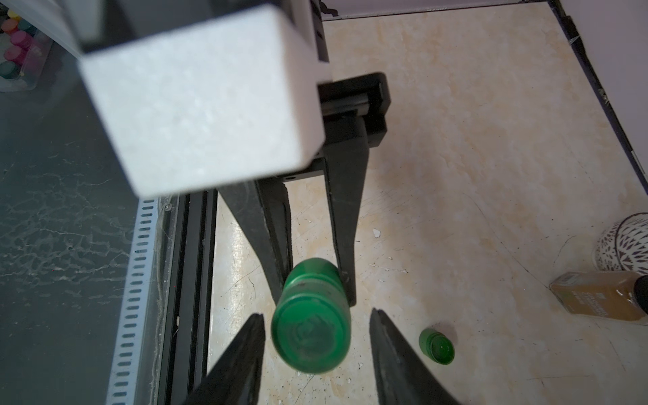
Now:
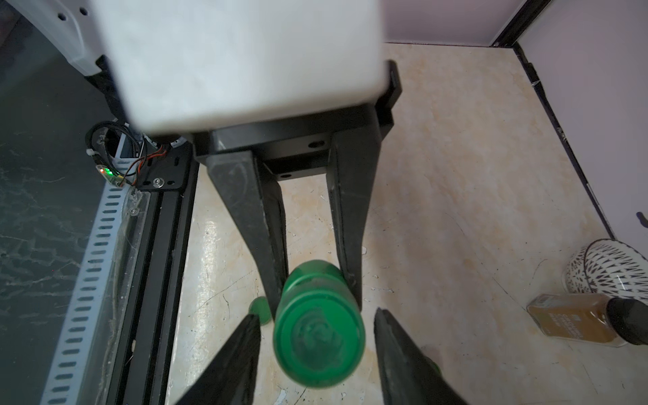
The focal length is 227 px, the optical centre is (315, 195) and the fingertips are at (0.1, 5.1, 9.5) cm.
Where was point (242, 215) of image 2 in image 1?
[246, 220]
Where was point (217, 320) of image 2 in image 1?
[245, 300]
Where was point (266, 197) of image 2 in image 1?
[268, 202]
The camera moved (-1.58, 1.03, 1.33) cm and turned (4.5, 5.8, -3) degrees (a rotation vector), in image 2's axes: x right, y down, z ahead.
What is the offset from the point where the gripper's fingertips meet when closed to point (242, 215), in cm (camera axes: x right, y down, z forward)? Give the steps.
Same point in image 1: (246, 220)
Lens distortion: small
Corrected for the turn = (246, 220) rotated by (-4.5, -5.8, 3) degrees = (217, 235)
Shift in x = 217 - 242 = -25 px
Pixels from centre = 217 - 315 = -98 px
Depth = (focal length × move right - pixels from centre × move ahead) / shift = (227 × (-1.58) - (-98) × 1.33) / (-25) = (-358.66 - (-130.34)) / (-25) = -228.32 / (-25) = 9.1 cm
Right of the camera = (x - centre x) × depth / focal length = (242 - 315) × 9.1 / 227 = -2.9 cm
Down from the camera = (y - centre y) × depth / focal length = (215 - 195) × 9.1 / 227 = 0.8 cm
From the fingertips = (right, down, depth) - fingertips = (-2.9, 0.8, 9.1) - (0.1, 5.1, 9.5) = (-3.0, -4.3, -0.4) cm
Would closing now pinch that exact spot? no
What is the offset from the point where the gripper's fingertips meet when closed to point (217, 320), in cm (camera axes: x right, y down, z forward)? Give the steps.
Same point in image 1: (245, 300)
Lens distortion: small
Corrected for the turn = (245, 300) rotated by (-4.5, -5.8, 3) degrees = (209, 322)
Shift in x = 209 - 217 = -8 px, too small to triangulate
Estimated depth ≈ 30.0 cm
Right of the camera ≈ -13.0 cm
Down from the camera ≈ 15.5 cm
From the fingertips = (right, down, depth) - fingertips = (-13.0, 15.5, 30.0) - (0.1, 5.1, 9.5) = (-13.1, 10.4, 20.5) cm
Would closing now pinch that exact spot? no
